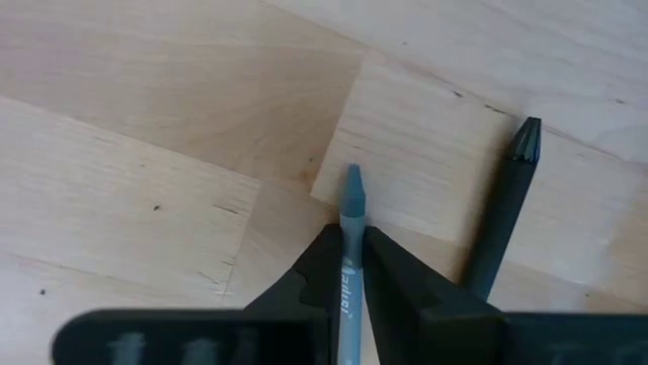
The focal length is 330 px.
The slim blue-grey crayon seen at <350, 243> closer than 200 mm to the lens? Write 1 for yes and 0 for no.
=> 1
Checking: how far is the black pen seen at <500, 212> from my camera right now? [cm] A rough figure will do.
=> 10 cm
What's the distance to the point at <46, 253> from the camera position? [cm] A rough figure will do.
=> 9 cm
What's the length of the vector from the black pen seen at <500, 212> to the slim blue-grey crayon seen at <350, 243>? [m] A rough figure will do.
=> 0.05 m
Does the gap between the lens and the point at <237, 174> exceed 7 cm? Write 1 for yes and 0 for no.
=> 1
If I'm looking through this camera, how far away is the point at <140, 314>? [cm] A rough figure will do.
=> 3 cm
